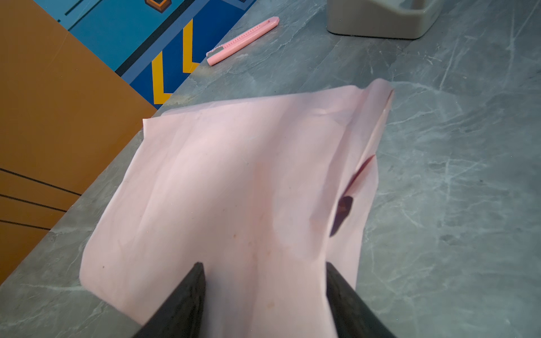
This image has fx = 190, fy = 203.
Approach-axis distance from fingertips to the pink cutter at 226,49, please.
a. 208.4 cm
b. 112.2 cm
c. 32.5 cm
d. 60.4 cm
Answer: c.
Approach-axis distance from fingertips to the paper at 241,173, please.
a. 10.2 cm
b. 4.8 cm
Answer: b.
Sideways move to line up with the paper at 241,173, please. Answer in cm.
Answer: 1.3 cm left
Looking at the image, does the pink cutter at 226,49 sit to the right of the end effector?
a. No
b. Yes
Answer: a.
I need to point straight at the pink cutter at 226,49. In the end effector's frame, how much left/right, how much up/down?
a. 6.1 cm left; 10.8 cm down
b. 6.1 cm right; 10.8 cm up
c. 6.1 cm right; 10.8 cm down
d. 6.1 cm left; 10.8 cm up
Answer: d.
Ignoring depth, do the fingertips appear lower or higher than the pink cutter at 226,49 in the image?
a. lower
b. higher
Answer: a.
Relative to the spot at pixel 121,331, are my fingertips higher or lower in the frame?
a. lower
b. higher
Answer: b.
